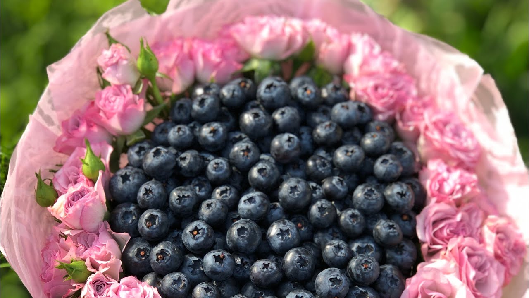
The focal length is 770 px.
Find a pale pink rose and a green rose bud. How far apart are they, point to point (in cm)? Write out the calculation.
Pale pink rose: pixel (270, 37), depth ≈ 38.6 cm
Green rose bud: pixel (147, 61), depth ≈ 35.8 cm
Difference across the image ≈ 5.9 cm
Depth difference = 38.6 − 35.8 = 2.8 cm
Total distance = √(difference across the image² + depth difference²) = √(5.9² + 2.8²) = 6.5 cm
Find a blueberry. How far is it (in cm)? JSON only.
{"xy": [126, 184], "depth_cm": 34.1}
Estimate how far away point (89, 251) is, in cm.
32.5
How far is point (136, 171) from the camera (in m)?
0.345
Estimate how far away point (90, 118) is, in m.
0.356
